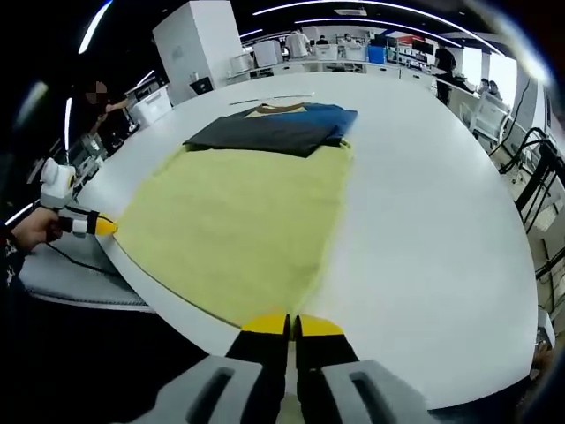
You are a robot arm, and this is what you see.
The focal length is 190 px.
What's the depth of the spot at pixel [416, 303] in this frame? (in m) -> Maybe 0.103 metres.
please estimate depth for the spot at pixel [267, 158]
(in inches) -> 9.0 inches.
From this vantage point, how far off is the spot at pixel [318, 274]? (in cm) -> 13.2 centimetres.
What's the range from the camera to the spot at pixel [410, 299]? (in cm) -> The spot at pixel [410, 299] sits about 10.6 centimetres away.
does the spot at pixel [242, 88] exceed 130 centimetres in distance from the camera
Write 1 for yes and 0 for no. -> 0
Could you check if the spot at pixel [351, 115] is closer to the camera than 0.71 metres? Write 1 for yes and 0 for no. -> 1
